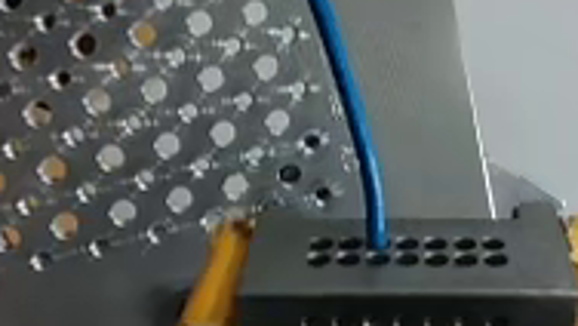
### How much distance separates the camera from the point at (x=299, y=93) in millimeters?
335

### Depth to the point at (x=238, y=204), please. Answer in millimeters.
339

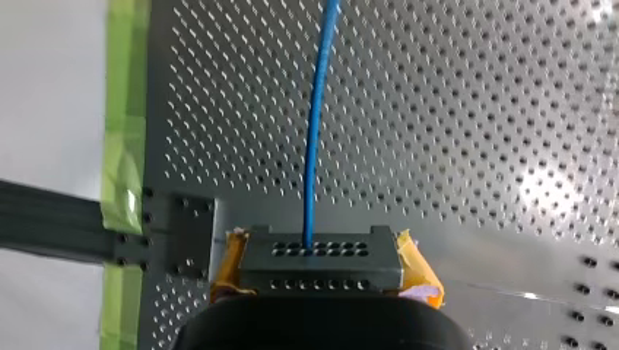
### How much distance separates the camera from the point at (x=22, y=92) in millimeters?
535

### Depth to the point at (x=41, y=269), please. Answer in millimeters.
567

